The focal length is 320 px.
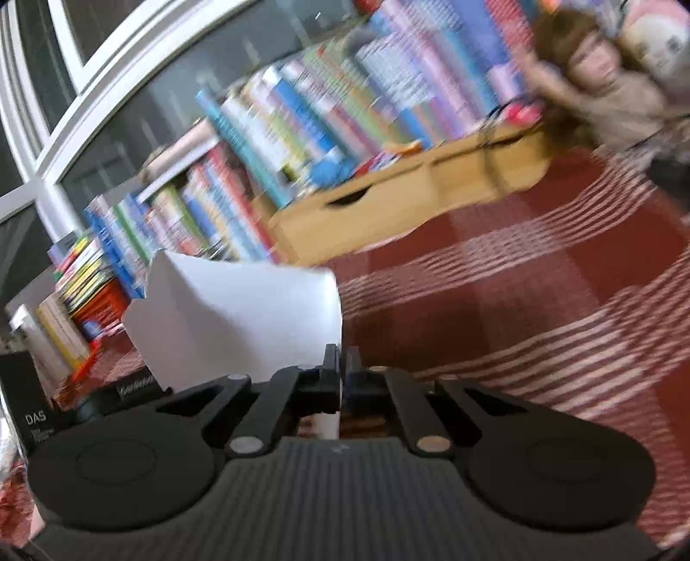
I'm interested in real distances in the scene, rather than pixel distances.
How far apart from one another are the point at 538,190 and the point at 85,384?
818 mm

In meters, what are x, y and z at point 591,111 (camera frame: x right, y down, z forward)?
(0.295, -0.192, 0.254)

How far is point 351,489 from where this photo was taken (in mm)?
45

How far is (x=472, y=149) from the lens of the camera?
39.7 centimetres

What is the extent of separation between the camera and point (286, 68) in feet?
1.411

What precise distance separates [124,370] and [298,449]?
0.560 meters

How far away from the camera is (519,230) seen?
0.985 ft

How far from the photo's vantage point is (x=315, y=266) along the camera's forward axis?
0.468m

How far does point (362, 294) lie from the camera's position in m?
0.340

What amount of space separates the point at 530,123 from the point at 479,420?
0.440 m

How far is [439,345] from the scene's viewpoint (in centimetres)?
23.1

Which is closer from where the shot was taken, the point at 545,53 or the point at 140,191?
the point at 545,53

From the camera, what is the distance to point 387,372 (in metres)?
0.094

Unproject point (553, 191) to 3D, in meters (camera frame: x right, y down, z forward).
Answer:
(0.255, -0.100, 0.315)

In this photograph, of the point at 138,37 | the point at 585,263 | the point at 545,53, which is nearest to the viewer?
the point at 585,263

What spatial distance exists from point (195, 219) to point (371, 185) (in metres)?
0.328

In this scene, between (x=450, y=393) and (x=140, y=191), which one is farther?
(x=140, y=191)

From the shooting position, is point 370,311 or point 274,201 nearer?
point 370,311

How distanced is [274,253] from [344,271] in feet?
0.534

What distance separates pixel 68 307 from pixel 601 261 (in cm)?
97.4

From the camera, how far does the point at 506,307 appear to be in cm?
22.7

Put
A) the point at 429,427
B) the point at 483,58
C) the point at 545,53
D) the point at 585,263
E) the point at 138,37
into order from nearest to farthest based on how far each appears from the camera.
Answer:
the point at 429,427, the point at 585,263, the point at 545,53, the point at 483,58, the point at 138,37

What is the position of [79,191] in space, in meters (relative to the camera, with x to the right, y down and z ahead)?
(-0.846, -0.269, 0.764)
